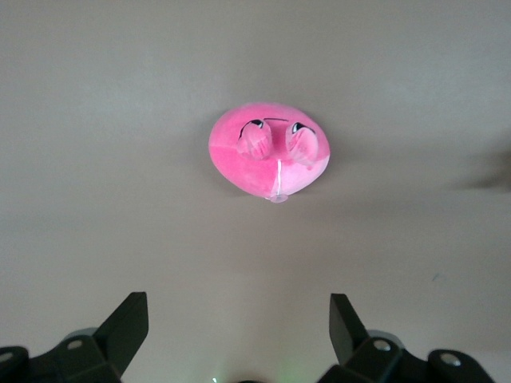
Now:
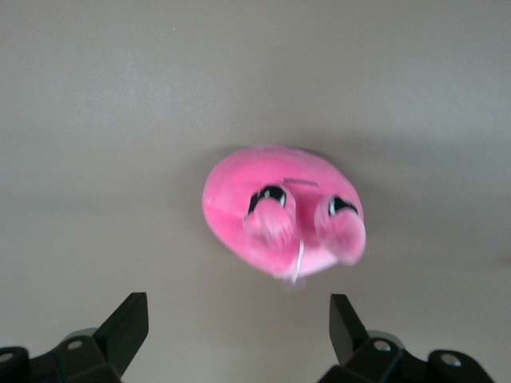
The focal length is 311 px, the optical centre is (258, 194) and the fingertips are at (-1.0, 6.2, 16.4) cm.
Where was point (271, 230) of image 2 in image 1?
[253, 143]
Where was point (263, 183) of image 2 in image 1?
[249, 120]
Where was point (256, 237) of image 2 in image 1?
[245, 154]
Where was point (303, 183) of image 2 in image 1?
[277, 119]
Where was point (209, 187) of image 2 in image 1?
[212, 135]
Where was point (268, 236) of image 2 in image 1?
[252, 149]
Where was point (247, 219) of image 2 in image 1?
[238, 143]
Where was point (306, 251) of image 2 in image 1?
[283, 168]
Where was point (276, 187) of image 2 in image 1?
[257, 120]
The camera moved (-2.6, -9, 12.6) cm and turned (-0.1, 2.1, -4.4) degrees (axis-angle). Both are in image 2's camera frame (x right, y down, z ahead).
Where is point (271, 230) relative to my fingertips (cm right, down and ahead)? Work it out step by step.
In image 1: (253, 143)
Lens distortion: small
Without the rotation = (253, 143) rotated by (0.1, -2.1, 4.4) degrees = (246, 142)
Parallax in y = 142 - 230 = -88 px
Pixels from centre = 142 - 194 = -52 px
Depth = (focal length * move down - pixels from centre * move ahead) / parallax = (311 * (-9) - (-52) * 12.6) / (-88) = (-2799 - (-655.2)) / (-88) = -2143.8 / (-88) = 24.4 cm
Right of the camera = (x - centre x) * depth / focal length = (271 - 258) * 24.4 / 311 = 1.0 cm
Down from the camera = (y - centre y) * depth / focal length = (230 - 194) * 24.4 / 311 = 2.8 cm
From the fingertips = (right, down, depth) - fingertips = (1.0, 2.8, 24.4) - (-1.0, 6.2, 16.4) = (2.0, -3.4, 8.0) cm
Between the fingers? no
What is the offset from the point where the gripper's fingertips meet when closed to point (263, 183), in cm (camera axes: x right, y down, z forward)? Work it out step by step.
In image 1: (249, 120)
Lens distortion: small
Without the rotation = (249, 120) rotated by (0.1, -2.1, 4.4) degrees = (243, 118)
Parallax in y = 118 - 183 = -65 px
Pixels from centre = 118 - 194 = -76 px
Depth = (focal length * move down - pixels from centre * move ahead) / parallax = (311 * (-9) - (-76) * 12.6) / (-65) = (-2799 - (-957.6)) / (-65) = -1841.4 / (-65) = 28.3 cm
Right of the camera = (x - centre x) * depth / focal length = (263 - 258) * 28.3 / 311 = 0.5 cm
Down from the camera = (y - centre y) * depth / focal length = (183 - 194) * 28.3 / 311 = -1.0 cm
From the fingertips = (right, down, depth) - fingertips = (0.5, -1.0, 28.3) - (-1.0, 6.2, 16.4) = (1.5, -7.2, 11.9) cm
Between the fingers? no
